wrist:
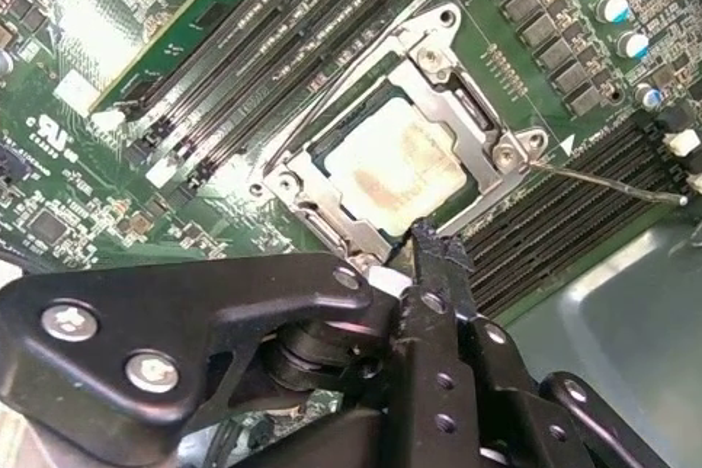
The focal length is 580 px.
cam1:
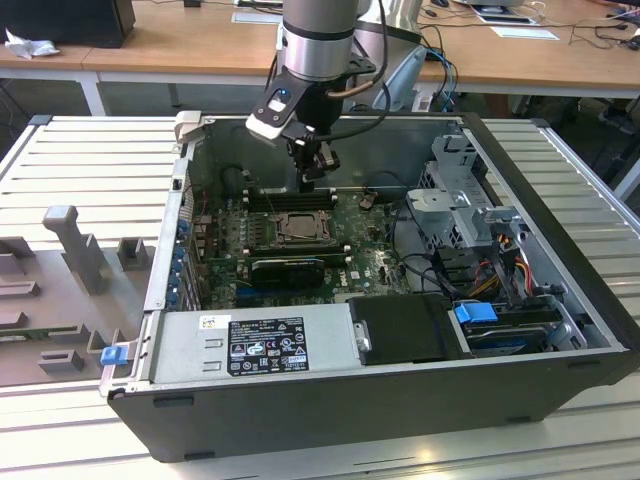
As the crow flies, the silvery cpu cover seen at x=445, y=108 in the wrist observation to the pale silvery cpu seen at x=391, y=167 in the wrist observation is 3cm.
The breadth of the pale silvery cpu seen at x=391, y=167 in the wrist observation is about 5cm.
